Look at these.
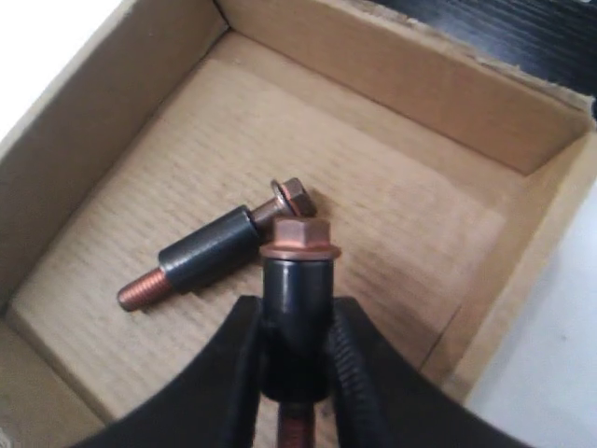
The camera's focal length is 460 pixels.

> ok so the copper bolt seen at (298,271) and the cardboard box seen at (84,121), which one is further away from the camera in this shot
The cardboard box
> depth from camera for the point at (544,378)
Around 13.8 cm
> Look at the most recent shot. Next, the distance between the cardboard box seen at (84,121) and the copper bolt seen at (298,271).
Around 11.3 cm
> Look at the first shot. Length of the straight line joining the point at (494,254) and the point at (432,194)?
Around 2.9 cm
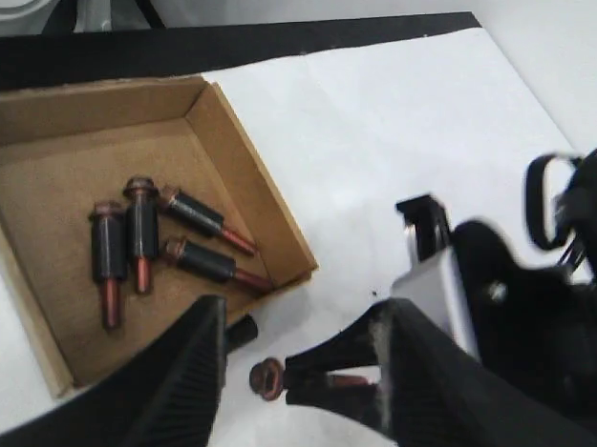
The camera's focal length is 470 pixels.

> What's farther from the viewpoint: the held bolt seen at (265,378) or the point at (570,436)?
The held bolt seen at (265,378)
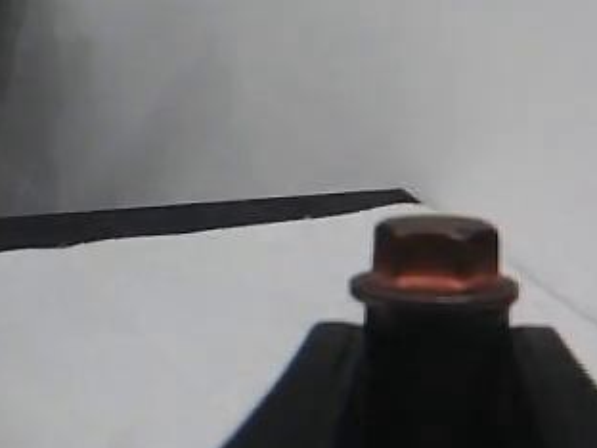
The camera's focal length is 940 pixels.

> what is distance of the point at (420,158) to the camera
Around 87.9 cm
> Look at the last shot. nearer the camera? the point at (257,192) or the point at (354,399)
The point at (354,399)
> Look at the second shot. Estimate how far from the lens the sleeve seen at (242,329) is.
Around 28.5 cm
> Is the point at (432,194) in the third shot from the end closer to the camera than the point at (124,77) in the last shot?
Yes
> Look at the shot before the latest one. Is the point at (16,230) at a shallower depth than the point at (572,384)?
No
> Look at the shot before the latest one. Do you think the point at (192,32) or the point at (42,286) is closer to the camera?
The point at (42,286)
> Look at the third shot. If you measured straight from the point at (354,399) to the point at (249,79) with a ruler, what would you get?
Around 94.2 cm
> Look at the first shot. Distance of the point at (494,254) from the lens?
Around 14.1 cm
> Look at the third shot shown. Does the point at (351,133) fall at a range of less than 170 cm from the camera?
Yes
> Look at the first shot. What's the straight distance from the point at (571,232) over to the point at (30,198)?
Around 18.9 cm
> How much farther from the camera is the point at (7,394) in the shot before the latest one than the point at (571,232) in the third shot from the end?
7.9 cm
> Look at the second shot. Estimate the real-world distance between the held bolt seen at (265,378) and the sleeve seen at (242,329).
Around 5.7 cm
